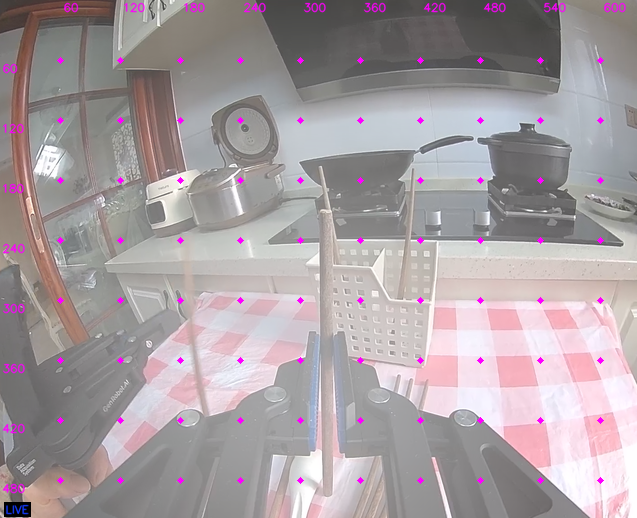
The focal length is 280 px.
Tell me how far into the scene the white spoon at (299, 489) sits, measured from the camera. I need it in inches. I'd say 7.5 inches.
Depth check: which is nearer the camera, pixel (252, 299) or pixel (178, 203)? Going with pixel (252, 299).
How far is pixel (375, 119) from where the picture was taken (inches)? Maybe 34.9 inches.
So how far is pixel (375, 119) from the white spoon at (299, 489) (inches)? It's about 40.2 inches.
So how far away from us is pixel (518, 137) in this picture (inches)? Depth: 18.5 inches.
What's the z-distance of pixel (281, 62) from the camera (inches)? 35.0 inches or so.
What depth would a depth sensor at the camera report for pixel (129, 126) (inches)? Pixel (129, 126) sits about 42.3 inches away.
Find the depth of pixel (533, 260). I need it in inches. Estimated at 13.5 inches.
